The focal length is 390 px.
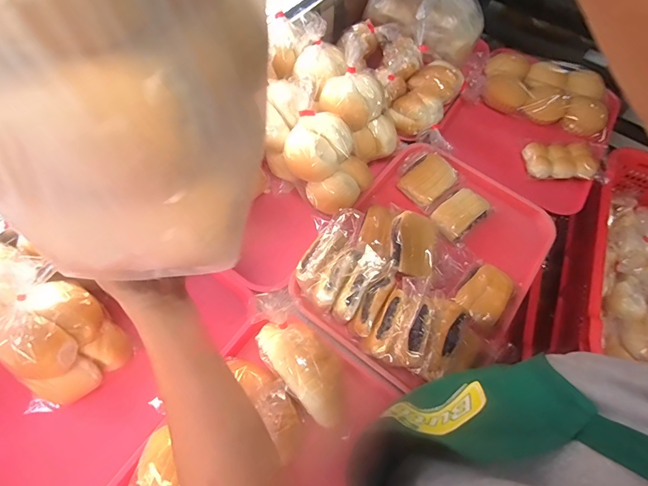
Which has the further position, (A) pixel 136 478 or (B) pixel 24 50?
(A) pixel 136 478

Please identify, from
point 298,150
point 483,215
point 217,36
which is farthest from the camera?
point 483,215

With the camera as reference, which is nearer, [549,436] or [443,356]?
[549,436]

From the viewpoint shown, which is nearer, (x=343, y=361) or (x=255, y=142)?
(x=255, y=142)

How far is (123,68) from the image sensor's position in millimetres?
180

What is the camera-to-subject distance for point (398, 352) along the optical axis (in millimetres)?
497

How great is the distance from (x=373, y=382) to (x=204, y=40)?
0.457m

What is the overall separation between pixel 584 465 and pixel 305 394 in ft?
0.997

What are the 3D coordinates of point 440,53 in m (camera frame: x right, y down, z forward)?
(0.256, -0.416, 0.846)

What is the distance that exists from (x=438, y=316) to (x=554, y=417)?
29.7 centimetres

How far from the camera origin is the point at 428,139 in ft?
2.403

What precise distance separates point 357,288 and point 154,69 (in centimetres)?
39.2

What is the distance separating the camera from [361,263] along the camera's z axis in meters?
0.531

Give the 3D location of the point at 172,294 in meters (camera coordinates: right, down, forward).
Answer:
(-0.149, 0.050, 0.378)

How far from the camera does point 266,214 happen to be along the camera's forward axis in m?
0.673

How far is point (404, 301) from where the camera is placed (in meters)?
0.533

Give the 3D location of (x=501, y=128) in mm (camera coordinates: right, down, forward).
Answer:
(374, -241, 814)

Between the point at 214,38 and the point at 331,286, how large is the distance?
36.2 cm

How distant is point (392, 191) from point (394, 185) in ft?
0.038

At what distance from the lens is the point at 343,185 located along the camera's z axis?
614 mm

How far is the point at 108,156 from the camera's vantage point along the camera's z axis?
0.200 meters

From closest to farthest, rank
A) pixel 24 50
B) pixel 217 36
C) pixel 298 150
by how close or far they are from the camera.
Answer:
pixel 24 50
pixel 217 36
pixel 298 150

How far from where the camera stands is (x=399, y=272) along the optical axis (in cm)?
58.8
